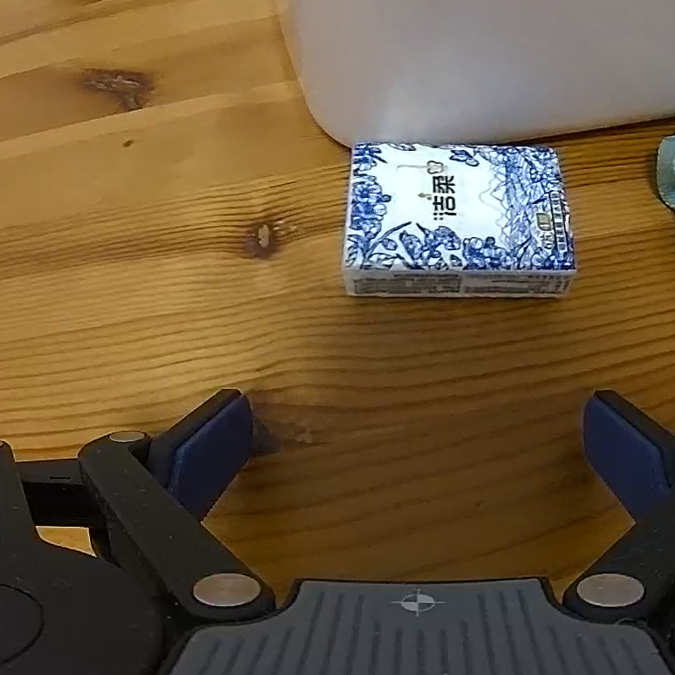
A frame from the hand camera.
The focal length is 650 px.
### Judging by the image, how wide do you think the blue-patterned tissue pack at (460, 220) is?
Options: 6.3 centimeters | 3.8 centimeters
6.3 centimeters

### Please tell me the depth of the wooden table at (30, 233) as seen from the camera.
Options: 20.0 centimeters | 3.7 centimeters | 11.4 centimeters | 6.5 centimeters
20.0 centimeters

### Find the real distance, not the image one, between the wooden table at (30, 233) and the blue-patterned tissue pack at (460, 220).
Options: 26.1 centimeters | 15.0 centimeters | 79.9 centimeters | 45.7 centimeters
15.0 centimeters

